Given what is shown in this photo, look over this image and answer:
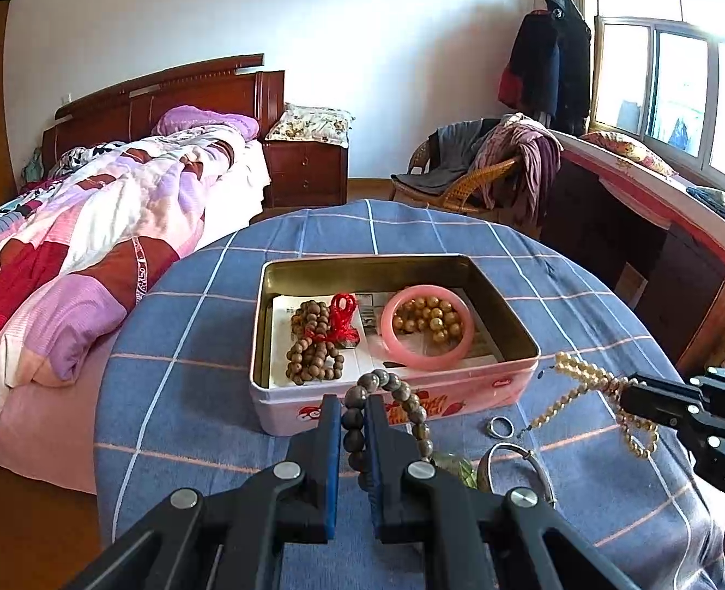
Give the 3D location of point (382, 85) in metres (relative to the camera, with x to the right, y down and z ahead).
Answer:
(0.153, -1.481, 2.042)

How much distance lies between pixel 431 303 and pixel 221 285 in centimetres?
20.7

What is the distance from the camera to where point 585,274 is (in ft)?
1.29

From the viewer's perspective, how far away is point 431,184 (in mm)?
1300

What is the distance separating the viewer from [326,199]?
83.52 inches

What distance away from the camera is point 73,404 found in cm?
34.2

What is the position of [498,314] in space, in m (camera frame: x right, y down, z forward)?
(0.116, 0.015, 0.268)

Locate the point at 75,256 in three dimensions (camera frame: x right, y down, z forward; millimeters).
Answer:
(-619, -97, 527)

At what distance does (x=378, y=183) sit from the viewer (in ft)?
8.09

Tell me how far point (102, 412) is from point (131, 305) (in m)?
0.34

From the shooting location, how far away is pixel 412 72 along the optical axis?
2.00 m

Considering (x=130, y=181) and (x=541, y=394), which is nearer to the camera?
(x=541, y=394)

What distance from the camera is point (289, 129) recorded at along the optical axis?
6.049 ft

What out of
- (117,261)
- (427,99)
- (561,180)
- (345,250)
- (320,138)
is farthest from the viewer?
(427,99)

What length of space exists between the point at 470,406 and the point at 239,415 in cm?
16.0

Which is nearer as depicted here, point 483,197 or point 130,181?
point 130,181

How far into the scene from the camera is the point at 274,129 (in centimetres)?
183.9

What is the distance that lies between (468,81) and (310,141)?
4.282ft

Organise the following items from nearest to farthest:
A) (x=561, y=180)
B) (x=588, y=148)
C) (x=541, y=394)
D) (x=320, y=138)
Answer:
(x=541, y=394), (x=588, y=148), (x=561, y=180), (x=320, y=138)

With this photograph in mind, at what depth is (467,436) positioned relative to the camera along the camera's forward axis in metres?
0.20

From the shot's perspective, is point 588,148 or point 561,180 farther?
point 561,180

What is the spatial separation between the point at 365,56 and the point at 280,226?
7.049 feet

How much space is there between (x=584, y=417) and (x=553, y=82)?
7.047 feet
